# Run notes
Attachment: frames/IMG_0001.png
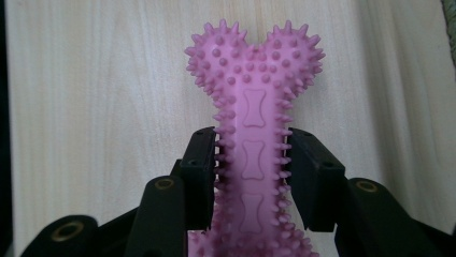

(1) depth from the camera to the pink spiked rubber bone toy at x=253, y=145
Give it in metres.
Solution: roughly 0.076 meters
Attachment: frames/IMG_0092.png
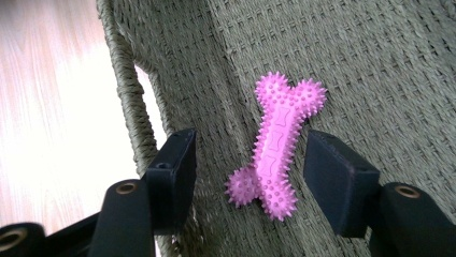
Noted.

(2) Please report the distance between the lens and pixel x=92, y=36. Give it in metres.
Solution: roughly 0.277 meters
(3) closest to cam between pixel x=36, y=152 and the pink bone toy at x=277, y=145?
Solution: the pink bone toy at x=277, y=145
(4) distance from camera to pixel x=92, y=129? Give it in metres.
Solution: roughly 0.257 meters
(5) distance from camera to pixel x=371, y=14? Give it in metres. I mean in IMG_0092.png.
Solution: roughly 0.216 meters
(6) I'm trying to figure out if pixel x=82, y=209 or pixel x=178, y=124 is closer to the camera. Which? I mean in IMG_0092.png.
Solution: pixel x=178, y=124
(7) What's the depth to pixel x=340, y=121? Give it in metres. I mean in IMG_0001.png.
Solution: roughly 0.120 meters
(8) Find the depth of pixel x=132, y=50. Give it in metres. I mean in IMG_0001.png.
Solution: roughly 0.131 meters
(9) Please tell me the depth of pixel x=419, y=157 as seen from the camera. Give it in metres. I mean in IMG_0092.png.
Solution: roughly 0.191 meters
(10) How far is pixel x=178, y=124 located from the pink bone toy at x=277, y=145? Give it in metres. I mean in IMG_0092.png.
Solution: roughly 0.079 meters
